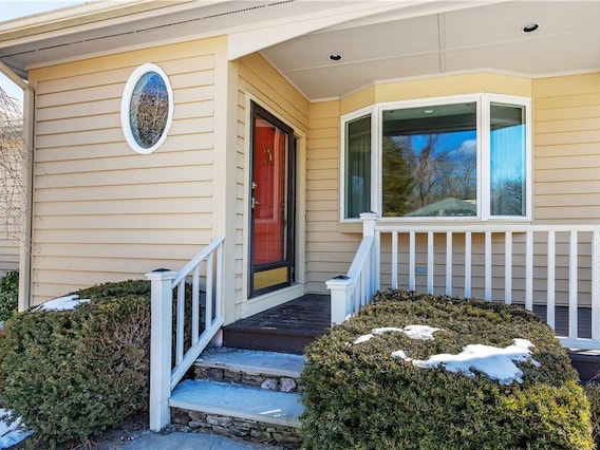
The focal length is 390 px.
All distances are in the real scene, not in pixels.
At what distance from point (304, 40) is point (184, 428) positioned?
324 centimetres

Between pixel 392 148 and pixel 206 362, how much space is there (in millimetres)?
2939

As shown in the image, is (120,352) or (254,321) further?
(254,321)

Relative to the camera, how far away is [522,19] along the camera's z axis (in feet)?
10.2

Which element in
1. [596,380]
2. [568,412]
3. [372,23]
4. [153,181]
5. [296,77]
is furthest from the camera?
[296,77]

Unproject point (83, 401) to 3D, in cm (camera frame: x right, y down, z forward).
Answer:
(-127, 104, 234)

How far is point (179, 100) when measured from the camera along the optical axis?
3551 mm

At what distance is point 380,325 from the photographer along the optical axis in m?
2.32

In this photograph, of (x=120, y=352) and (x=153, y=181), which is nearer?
(x=120, y=352)

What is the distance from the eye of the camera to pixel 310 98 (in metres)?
4.94

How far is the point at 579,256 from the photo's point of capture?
4050mm

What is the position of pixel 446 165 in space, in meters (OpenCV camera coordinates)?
(1.58, -0.64, 4.18)

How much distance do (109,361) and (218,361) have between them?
77cm

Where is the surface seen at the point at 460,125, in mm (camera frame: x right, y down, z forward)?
(1708, -1064, 4134)

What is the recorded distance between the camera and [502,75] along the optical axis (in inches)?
160

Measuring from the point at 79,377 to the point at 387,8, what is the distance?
10.5 ft

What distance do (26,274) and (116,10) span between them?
2.86 meters

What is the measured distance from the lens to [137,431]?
8.55 feet

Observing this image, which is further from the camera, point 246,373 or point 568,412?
point 246,373

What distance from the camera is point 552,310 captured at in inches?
108

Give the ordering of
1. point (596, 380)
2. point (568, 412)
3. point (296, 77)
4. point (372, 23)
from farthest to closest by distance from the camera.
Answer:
point (296, 77), point (372, 23), point (596, 380), point (568, 412)

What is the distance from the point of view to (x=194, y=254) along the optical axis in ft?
11.5

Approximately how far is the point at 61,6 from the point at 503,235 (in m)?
4.72
